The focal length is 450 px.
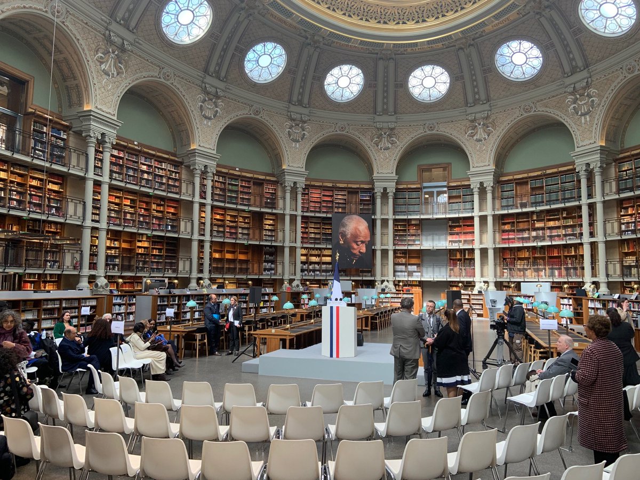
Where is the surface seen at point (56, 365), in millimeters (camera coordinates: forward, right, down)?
(6703, -3945, 1882)

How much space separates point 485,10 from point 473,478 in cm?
1843

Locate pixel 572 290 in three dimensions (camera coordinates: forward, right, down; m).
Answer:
(18.44, 10.41, 2.10)

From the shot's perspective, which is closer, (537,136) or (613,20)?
(613,20)

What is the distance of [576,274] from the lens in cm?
1838

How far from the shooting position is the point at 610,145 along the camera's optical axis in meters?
17.8

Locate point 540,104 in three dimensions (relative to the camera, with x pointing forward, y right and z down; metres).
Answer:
(19.48, 9.61, -5.91)

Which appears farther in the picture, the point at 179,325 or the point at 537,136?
the point at 537,136

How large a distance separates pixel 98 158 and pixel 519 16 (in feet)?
54.5

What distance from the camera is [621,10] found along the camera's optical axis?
621 inches

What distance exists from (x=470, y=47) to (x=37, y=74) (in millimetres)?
16714

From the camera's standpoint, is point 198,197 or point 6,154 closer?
point 6,154

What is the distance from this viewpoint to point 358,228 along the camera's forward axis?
2148cm

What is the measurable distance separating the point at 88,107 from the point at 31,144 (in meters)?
2.18

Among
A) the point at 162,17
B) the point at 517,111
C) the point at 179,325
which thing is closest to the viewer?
the point at 179,325

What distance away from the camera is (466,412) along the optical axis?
4.19 metres

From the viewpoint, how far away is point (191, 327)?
10336 mm

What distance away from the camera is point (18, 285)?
12.2 meters

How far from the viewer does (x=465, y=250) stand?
22.2 metres

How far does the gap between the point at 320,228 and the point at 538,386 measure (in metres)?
18.2

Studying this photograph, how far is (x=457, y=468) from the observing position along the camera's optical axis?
10.2ft

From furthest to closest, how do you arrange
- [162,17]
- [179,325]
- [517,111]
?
[517,111]
[162,17]
[179,325]

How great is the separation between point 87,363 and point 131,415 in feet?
6.25
